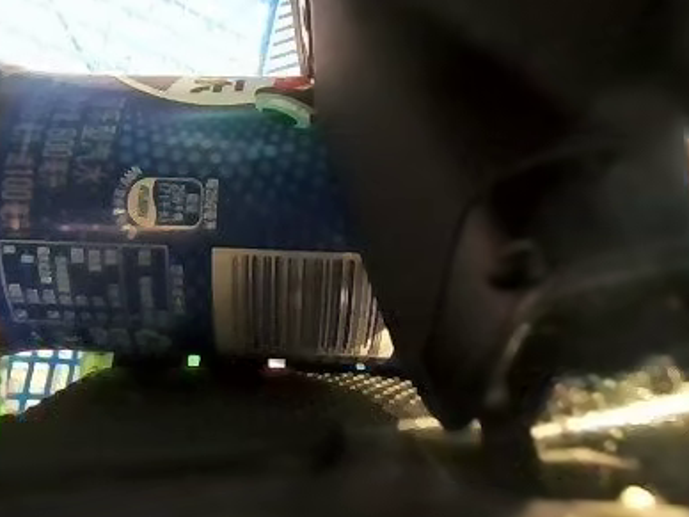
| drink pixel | (39,226) |
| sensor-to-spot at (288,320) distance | 7.3cm |
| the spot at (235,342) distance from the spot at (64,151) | 3.3cm |
